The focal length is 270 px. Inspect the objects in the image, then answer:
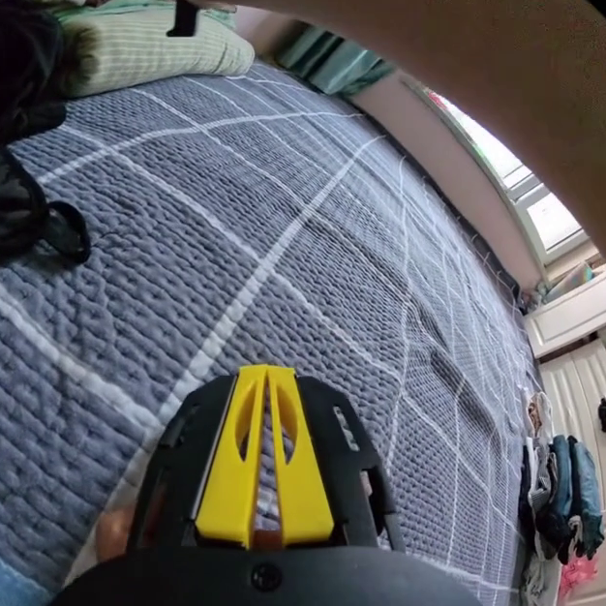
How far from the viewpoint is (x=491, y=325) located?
0.818 metres

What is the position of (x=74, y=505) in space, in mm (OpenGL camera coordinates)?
(-94, -78, -63)

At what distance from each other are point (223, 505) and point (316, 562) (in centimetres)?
2.9

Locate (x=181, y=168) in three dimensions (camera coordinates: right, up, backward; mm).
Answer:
(-106, 130, -226)

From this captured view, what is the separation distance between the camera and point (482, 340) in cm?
64.4

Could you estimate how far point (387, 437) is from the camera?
194 millimetres

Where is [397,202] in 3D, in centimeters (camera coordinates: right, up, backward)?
(23.2, 25.1, -64.5)

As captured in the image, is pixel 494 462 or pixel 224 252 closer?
pixel 224 252

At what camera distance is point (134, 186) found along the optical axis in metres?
0.182

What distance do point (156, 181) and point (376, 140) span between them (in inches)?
45.81

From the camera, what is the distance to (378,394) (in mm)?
214

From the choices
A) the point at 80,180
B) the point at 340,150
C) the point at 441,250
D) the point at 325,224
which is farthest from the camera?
the point at 441,250

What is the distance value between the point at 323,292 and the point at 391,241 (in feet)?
0.822

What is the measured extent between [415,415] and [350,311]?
122 mm

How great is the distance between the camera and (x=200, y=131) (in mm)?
287

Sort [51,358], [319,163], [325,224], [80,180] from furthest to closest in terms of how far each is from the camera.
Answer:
[319,163]
[325,224]
[80,180]
[51,358]

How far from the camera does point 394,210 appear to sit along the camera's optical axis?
58.2 centimetres

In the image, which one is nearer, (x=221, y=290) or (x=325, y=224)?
(x=221, y=290)

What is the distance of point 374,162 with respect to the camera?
0.770 metres

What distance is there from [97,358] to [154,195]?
0.141 metres

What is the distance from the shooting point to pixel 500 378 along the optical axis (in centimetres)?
63.7

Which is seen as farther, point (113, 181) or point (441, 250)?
point (441, 250)

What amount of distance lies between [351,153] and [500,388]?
0.706 meters
